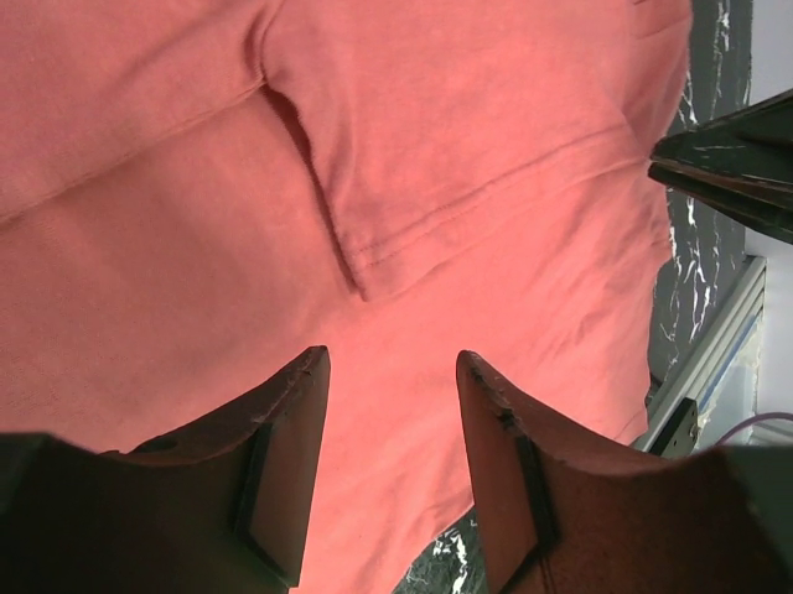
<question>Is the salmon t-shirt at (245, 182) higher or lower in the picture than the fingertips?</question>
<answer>higher</answer>
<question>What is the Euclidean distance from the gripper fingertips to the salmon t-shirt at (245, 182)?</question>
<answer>7.1 centimetres</answer>
